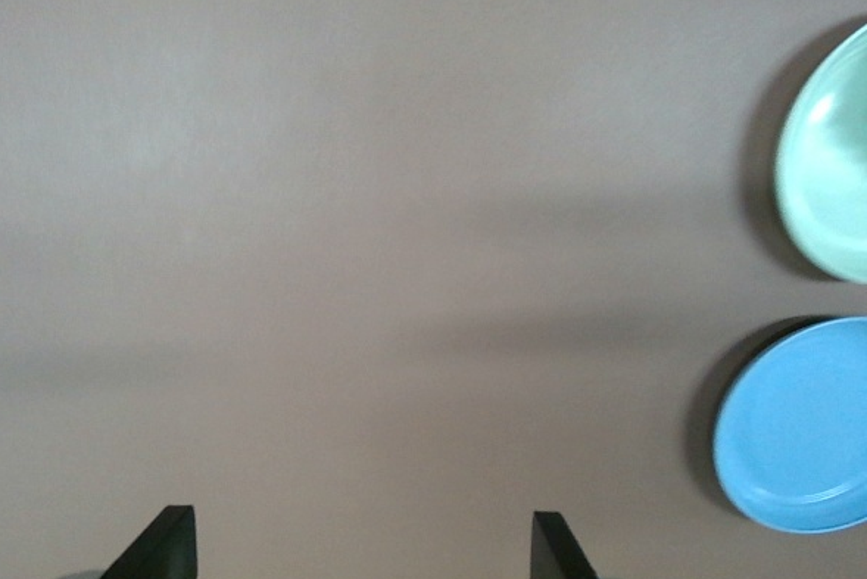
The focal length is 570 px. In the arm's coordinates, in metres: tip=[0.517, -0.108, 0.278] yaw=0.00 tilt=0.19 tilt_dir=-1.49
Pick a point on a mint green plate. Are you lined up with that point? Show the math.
Mint green plate: at (823, 143)
Going straight down, the gripper lands at: (380, 302)
Gap right in the image ≈ 0.317 m
Gap up in the image ≈ 0.110 m
Image right, in the arm's axes = (cos(yaw), sin(yaw)) = (cos(0.00), sin(0.00)) = (1.000, 0.000)
Image up, in the arm's axes = (-sin(yaw), cos(yaw)) = (0.000, 1.000)
Move = gap right · image right + gap up · image up = 0.317 · (1.000, 0.000) + 0.110 · (0.000, 1.000) = (0.317, 0.110) m
Target = tip + move = (0.517, -0.108) + (0.317, 0.110) = (0.834, 0.002) m
Length of the move = √(0.317² + 0.110²) = 0.336 m
Lined up (within 0.02 m)? 0.336 ≥ 0.02, so no
